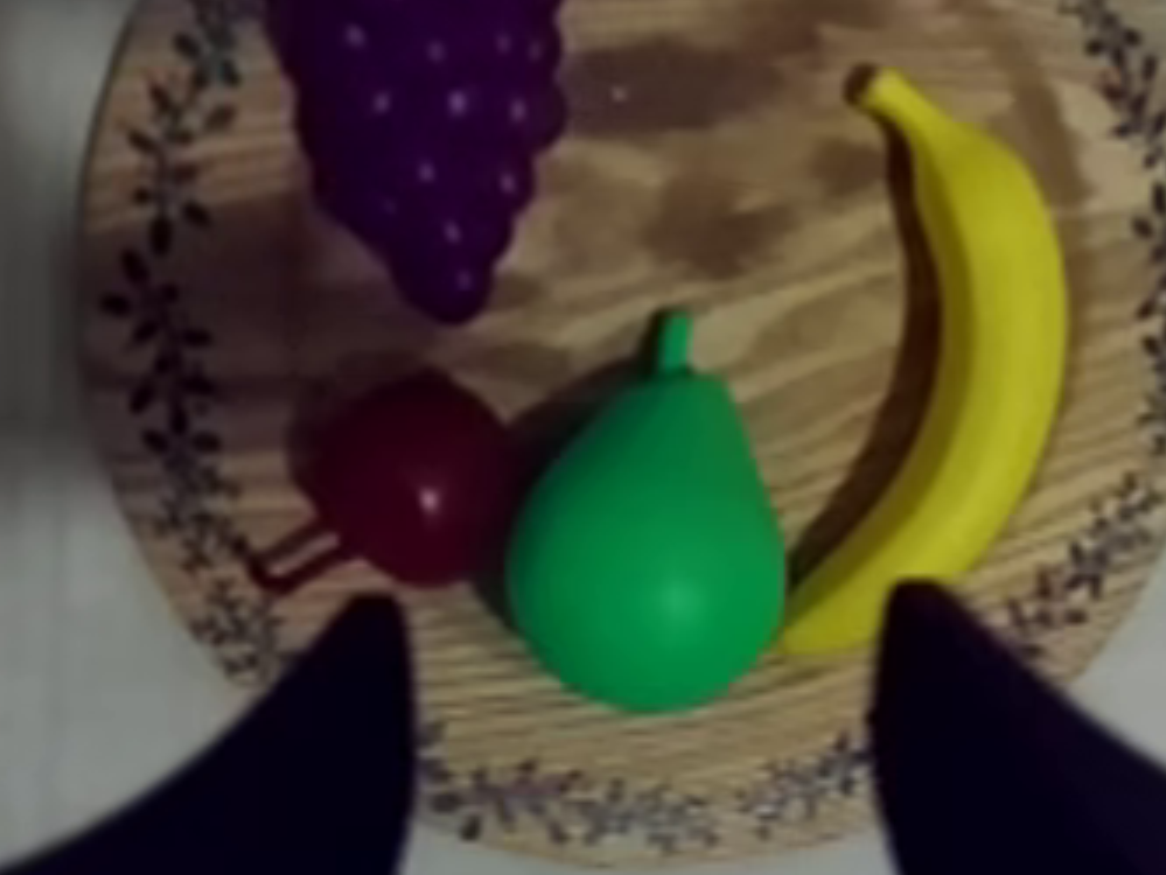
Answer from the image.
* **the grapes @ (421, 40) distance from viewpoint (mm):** 296
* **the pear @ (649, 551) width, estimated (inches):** 2.6
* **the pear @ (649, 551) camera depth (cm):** 31.0
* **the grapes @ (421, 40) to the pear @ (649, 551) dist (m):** 0.127
